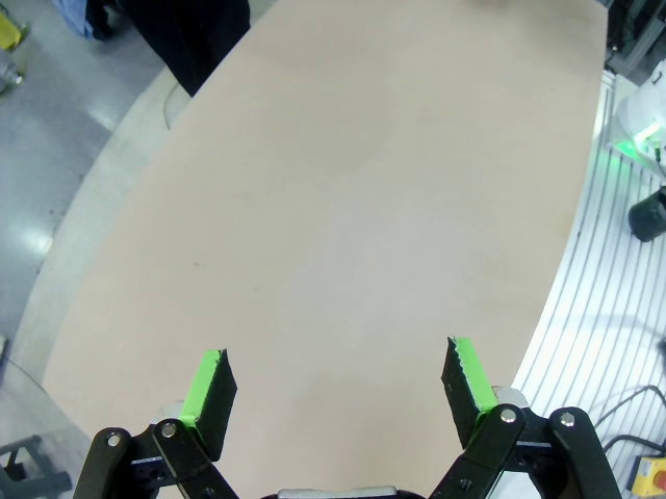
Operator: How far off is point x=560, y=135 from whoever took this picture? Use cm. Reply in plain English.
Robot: Depth: 48.7 centimeters.
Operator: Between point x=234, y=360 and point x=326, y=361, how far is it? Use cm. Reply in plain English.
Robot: I'd say 11.8 centimeters.
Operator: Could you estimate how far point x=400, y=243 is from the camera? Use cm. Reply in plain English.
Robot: Roughly 47.3 centimeters.
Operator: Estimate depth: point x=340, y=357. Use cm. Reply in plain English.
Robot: I'd estimate 44.7 centimeters.
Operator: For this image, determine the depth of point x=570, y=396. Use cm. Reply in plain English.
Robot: That's 52.8 centimeters.
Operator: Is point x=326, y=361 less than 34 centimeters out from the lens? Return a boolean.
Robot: False
